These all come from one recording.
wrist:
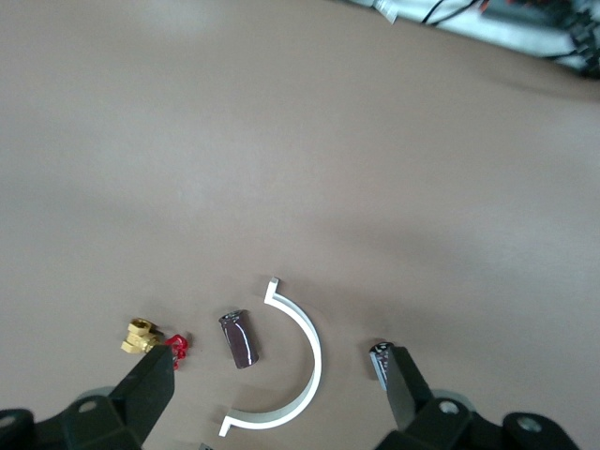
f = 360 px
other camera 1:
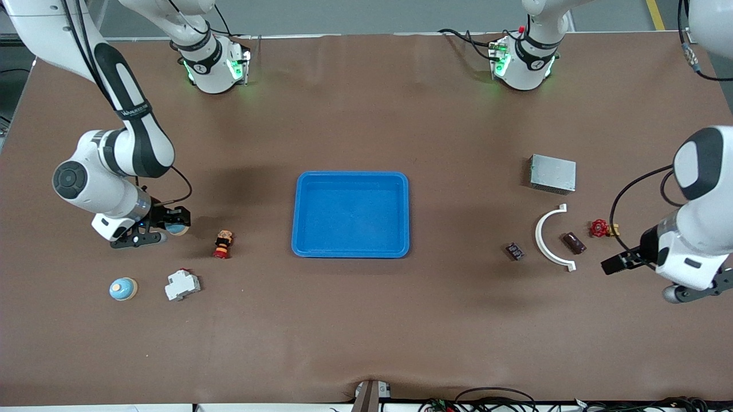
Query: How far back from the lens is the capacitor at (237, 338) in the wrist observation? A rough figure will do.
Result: approx. 42 cm
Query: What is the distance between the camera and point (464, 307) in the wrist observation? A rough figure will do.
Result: approx. 43 cm
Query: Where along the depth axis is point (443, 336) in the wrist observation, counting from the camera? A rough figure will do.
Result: approx. 43 cm
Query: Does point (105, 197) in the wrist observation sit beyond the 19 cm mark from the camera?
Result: yes
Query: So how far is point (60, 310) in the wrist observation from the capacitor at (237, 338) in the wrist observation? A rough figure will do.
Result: approx. 24 cm
